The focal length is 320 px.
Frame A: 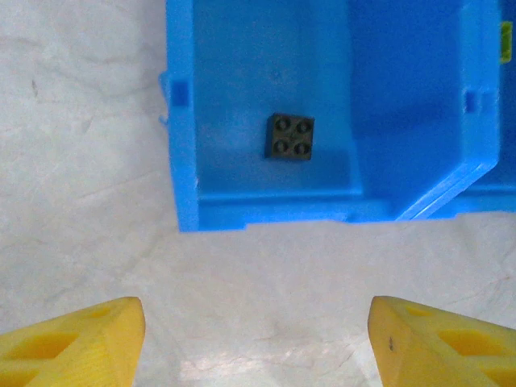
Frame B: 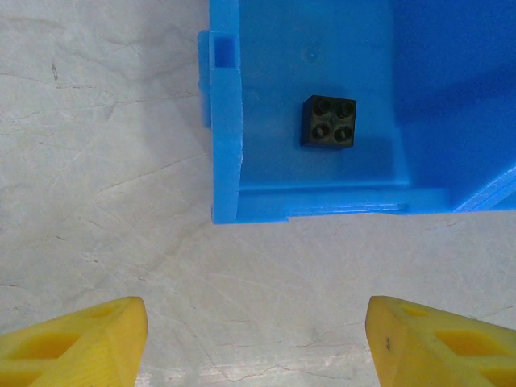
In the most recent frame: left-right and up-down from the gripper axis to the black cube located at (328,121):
5.0 cm to the right, 2.4 cm up
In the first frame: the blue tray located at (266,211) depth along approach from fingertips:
10.4 cm
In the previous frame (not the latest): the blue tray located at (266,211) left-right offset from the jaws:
0.8 cm to the right
